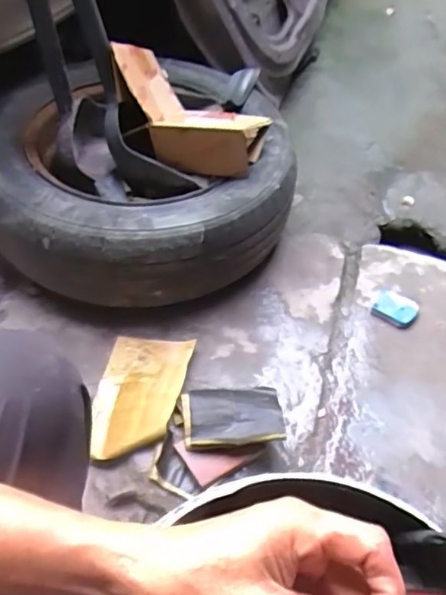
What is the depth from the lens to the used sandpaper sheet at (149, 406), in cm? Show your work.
Edges: (150, 339), (110, 459)
Physical size parallel to the image plane ≈ 19.6 cm
Size in the image = √((150 − 110)² + (459 − 339)²) = 126 px
Focal length ≈ 560 px
Depth = focal length × physical size / size in the image = 560 × 19.6 / 126 = 87.1 cm
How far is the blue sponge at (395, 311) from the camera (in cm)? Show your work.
Edges: (376, 299), (416, 318)
Physical size parallel to the image plane ≈ 8.0 cm
Size in the image = √((416 − 376)² + (318 − 299)²) = 44 px
Depth = focal length × physical size / size in the image = 560 × 8.0 / 44 = 101.8 cm
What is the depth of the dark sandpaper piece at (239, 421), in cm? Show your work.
Edges: (182, 417), (282, 413)
Physical size parallel to the image plane ≈ 14.7 cm
Size in the image = √((282 − 182)² + (417 − 413)²) = 100 px
Depth = focal length × physical size / size in the image = 560 × 14.7 / 100 = 82.3 cm
